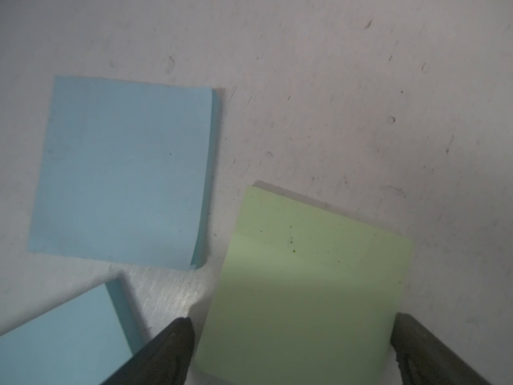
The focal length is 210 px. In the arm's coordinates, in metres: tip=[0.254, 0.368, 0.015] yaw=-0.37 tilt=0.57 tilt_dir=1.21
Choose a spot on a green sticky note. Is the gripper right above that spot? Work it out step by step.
Green sticky note: pixel (308, 295)
Spot straight below the gripper: (279, 323)
Gap right in the image ≈ 0.013 m
Gap up in the image ≈ 0.011 m
Image right, in the arm's axes = (cos(yaw), sin(yaw)) = (cos(-0.37), sin(-0.37)) = (0.932, -0.362)
Image up, in the arm's axes = (-sin(yaw), cos(yaw)) = (0.362, 0.932)
Move = gap right × image right + gap up × image up = 0.013 × (0.932, -0.362) + 0.011 × (0.362, 0.932) = (0.016, 0.006) m
New position = tip + move = (0.254, 0.368) + (0.016, 0.006) = (0.270, 0.374) m
Length of the move = √(0.016² + 0.006²) = 0.017 m
Lined up (within 0.02 m)? 0.017 < 0.02, so yes
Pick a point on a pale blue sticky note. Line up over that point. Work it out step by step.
Pale blue sticky note: pixel (122, 203)
Spot straight below the gripper: (279, 323)
Gap right in the image ≈ -0.074 m
Gap up in the image ≈ 0.050 m
Image right, in the arm's axes = (cos(yaw), sin(yaw)) = (cos(-0.37), sin(-0.37)) = (0.932, -0.362)
Image up, in the arm's axes = (-sin(yaw), cos(yaw)) = (0.362, 0.932)
Move = gap right × image right + gap up × image up = -0.074 × (0.932, -0.362) + 0.050 × (0.362, 0.932) = (-0.051, 0.073) m
New position = tip + move = (0.254, 0.368) + (-0.051, 0.073) = (0.203, 0.441) m
Length of the move = √((-0.051)² + 0.073²) = 0.089 m
Lined up before the move (within 0.02 m)? 0.089 ≥ 0.02, so no
